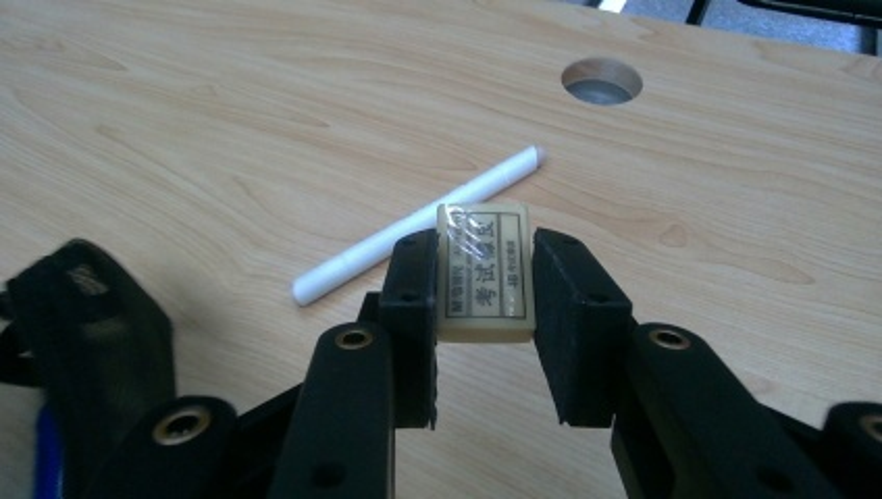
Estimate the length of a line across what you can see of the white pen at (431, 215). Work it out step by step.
True span ≈ 14.1 cm
Opposite edges: (295, 295), (541, 151)
Span in the image = sqrt((541 - 295)^2 + (295 - 151)^2) = 285 px
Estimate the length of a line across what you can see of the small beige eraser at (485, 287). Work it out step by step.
True span ≈ 2.9 cm
Opposite edges: (485, 204), (485, 342)
Span in the image = 342 - 204 = 138 px
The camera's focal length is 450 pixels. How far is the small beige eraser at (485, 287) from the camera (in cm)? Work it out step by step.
Depth = focal length * true span / span in the image = 450 * 2.9 / 138 = 9.5 cm
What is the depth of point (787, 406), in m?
0.168
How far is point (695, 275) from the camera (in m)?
0.202
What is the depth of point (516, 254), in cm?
9.4
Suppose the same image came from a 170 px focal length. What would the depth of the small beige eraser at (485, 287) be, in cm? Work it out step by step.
Depth = focal length * true span / span in the image = 170 * 2.9 / 138 = 3.6 cm
